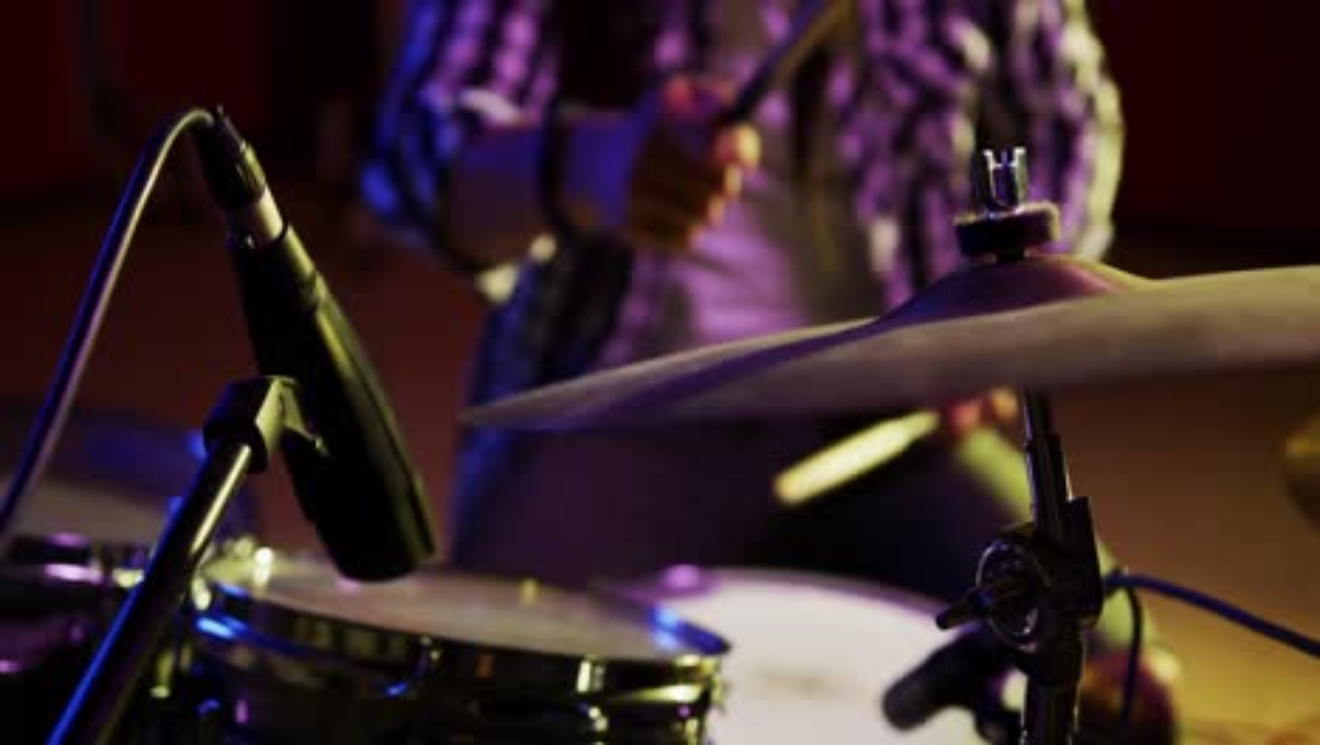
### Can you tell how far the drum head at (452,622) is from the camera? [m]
1.40

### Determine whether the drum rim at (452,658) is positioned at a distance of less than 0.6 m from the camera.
nope

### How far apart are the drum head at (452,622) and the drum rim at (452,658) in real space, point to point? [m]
0.12

